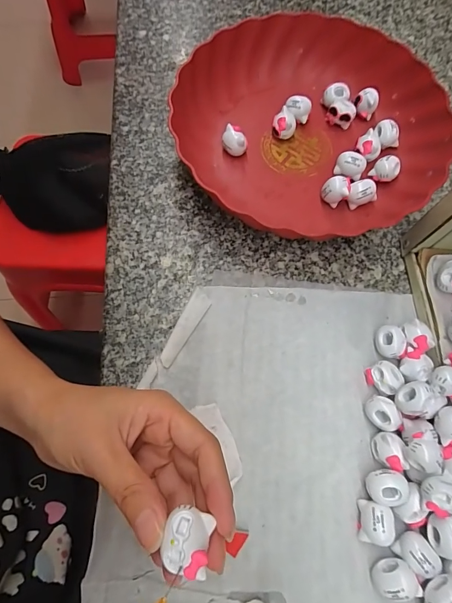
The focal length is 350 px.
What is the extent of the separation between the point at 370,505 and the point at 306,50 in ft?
1.40

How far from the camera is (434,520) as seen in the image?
234 millimetres

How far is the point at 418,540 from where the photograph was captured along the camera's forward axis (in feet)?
0.77

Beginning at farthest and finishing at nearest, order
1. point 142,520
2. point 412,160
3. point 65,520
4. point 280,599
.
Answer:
point 412,160, point 65,520, point 280,599, point 142,520

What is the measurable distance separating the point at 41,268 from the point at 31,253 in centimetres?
3.7

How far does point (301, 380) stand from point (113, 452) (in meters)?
0.16

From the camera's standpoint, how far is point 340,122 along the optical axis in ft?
1.19

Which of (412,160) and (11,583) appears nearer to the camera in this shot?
(11,583)

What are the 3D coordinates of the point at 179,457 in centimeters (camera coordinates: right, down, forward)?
(-2.6, 8.4, 18.9)

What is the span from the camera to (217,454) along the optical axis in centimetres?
17.3

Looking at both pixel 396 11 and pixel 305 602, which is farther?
pixel 396 11

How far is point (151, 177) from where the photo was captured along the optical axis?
340 mm

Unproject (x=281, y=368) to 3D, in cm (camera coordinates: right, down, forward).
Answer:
(4.3, 5.3, 28.1)

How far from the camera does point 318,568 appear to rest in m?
0.24

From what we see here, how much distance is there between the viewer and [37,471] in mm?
296

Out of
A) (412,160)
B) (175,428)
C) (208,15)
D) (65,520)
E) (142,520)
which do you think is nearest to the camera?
(142,520)

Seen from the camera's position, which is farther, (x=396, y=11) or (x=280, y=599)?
(x=396, y=11)

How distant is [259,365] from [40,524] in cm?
22.1

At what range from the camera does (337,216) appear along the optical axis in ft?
1.11

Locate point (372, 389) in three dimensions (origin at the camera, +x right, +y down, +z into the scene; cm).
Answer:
(11.1, 6.8, 27.9)

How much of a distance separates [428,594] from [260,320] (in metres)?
0.20

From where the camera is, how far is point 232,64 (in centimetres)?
36.5
